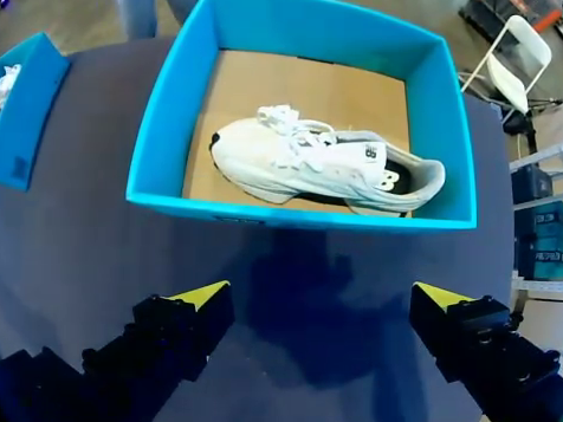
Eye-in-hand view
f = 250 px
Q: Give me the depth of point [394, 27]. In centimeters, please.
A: Around 26.6 cm
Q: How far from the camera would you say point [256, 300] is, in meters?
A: Around 0.334 m
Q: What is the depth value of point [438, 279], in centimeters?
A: Around 35.5 cm
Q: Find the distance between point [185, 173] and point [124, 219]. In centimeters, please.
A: Around 12.4 cm
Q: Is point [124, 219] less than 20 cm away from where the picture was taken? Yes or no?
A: No
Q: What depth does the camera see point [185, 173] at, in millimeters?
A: Around 345 mm
